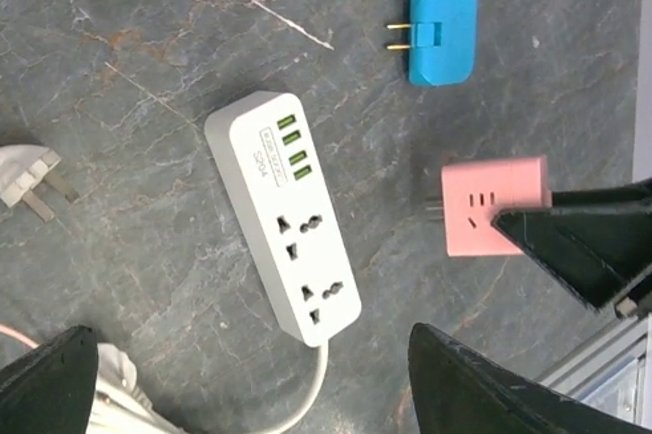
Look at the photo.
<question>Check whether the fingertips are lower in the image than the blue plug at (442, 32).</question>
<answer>Yes.</answer>
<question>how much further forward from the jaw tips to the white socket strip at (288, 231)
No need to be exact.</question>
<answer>15cm.</answer>
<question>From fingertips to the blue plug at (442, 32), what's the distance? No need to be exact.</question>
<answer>31cm.</answer>
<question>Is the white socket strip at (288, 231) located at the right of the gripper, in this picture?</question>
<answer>Yes.</answer>
